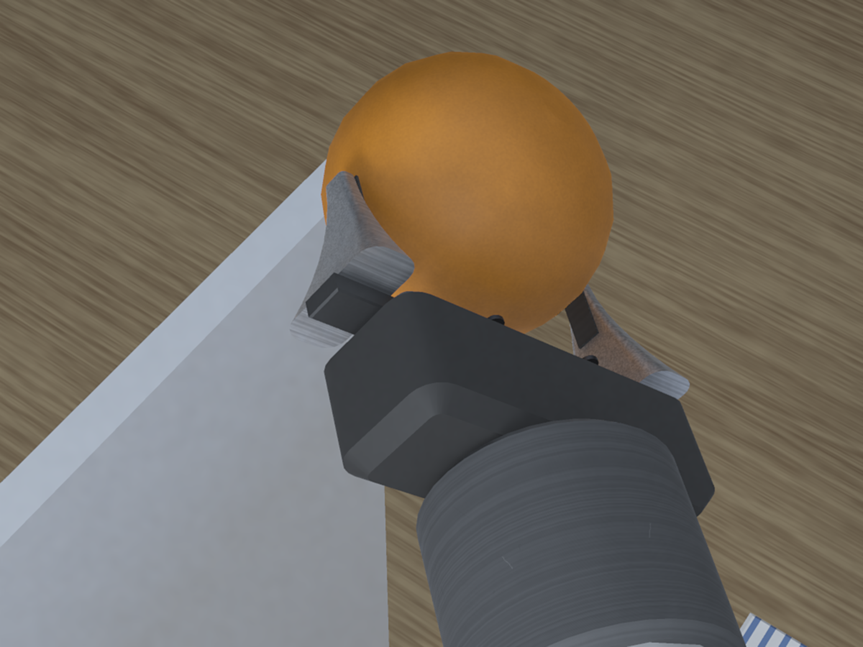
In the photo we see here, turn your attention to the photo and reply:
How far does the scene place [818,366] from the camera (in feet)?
5.219

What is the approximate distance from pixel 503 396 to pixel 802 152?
4.916 feet

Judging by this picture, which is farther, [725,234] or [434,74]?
[725,234]

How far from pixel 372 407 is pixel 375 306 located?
2.9 centimetres

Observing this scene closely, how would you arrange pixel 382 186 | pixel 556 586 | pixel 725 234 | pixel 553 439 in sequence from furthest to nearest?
pixel 725 234 → pixel 382 186 → pixel 553 439 → pixel 556 586

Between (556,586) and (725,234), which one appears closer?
(556,586)

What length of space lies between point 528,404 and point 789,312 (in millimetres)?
1330

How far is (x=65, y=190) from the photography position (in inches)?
67.86

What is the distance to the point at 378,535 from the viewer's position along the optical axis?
97.8 centimetres

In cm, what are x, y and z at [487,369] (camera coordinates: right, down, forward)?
(1.3, 1.1, 35.1)

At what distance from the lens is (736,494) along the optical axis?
149.9 centimetres

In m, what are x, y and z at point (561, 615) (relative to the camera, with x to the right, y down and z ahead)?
(0.027, 0.060, 0.312)

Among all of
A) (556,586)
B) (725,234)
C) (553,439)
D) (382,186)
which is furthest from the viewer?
(725,234)

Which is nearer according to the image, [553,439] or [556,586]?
[556,586]

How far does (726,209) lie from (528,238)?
1362 mm

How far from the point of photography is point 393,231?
0.397 m

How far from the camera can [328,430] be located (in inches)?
32.01

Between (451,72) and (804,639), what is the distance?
3.674 ft

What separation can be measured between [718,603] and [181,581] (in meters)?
0.464

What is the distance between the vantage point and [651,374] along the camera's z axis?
41.5 cm

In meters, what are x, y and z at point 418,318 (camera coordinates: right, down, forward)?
(-0.003, -0.001, 0.348)

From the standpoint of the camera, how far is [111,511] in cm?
64.5

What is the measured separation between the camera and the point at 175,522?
0.705 metres
